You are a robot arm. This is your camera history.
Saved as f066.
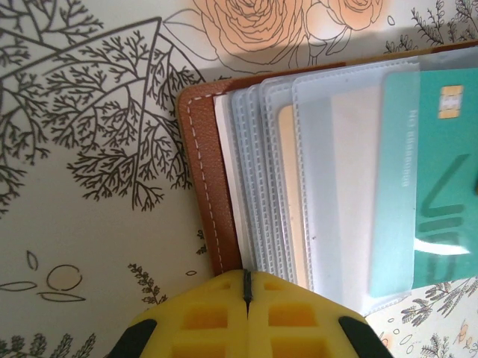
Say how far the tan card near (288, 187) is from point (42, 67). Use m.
0.06 m
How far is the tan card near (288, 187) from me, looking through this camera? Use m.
0.08 m
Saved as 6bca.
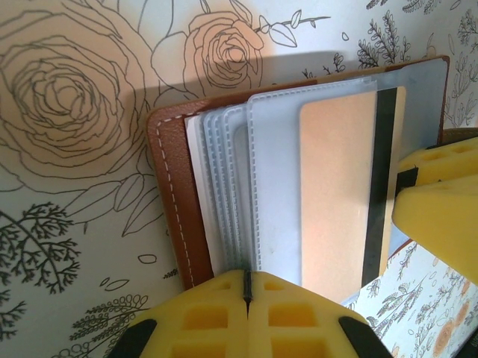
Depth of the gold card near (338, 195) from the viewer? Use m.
0.10 m
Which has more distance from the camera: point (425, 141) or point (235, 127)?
Point (425, 141)
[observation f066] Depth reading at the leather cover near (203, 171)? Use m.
0.08 m
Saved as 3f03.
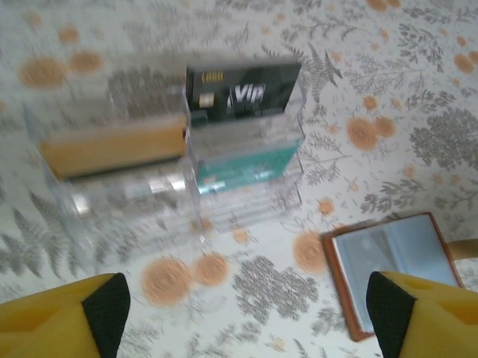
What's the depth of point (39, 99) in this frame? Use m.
0.28 m
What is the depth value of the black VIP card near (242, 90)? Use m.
0.22 m
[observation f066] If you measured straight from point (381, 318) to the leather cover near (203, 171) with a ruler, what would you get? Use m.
0.13 m
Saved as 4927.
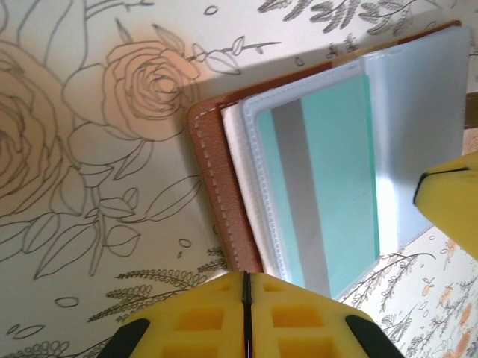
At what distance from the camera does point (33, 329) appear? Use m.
0.07 m
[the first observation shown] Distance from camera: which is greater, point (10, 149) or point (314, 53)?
Point (314, 53)
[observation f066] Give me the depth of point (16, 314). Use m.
0.07 m
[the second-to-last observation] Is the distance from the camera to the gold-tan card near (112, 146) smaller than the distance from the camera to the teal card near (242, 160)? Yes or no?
Yes
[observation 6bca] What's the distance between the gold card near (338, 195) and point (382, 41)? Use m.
0.07 m
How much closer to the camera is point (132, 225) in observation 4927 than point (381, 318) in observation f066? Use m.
0.07 m
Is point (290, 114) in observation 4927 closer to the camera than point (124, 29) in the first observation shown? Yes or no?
No
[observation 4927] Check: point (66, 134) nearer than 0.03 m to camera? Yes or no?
No
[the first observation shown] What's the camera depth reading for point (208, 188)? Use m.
0.08 m
